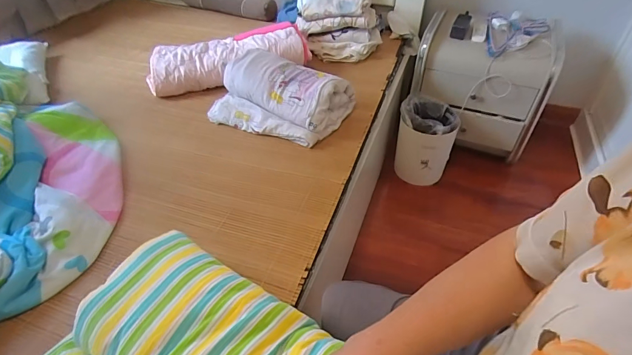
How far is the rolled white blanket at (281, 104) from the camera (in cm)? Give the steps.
Opposite edges: (224, 68), (350, 113)
Real size ≈ 38.4 cm
Apparent size = √((350 - 224)² + (113 - 68)²) = 134 px
Focal length ≈ 360 px
Depth = focal length · real size / apparent size = 360 · 38.4 / 134 = 103.2 cm
